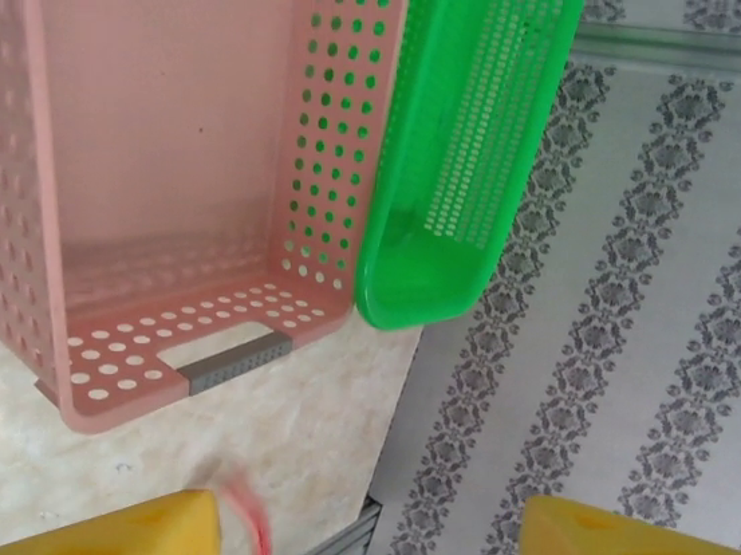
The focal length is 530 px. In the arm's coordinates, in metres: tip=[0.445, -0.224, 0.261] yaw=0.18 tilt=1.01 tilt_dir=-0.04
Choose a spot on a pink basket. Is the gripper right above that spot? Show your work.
Pink basket: pixel (174, 153)
Where the gripper would land: left of the image
Gap right in the image ≈ 0.148 m
Gap up in the image ≈ -0.018 m
Image right, in the arm's axes = (cos(yaw), sin(yaw)) = (cos(0.18), sin(0.18)) = (0.984, 0.179)
Image up, in the arm's axes = (-sin(yaw), cos(yaw)) = (-0.179, 0.984)
Move = gap right × image right + gap up × image up = 0.148 × (0.984, 0.179) + (-0.018) × (-0.179, 0.984) = (0.149, 0.009) m
Goal = tip + move = (0.445, -0.224) + (0.149, 0.009) = (0.594, -0.215) m
Distance to move = √(0.149² + 0.009²) = 0.149 m
Lined up (within 0.02 m)? 0.149 ≥ 0.02, so no
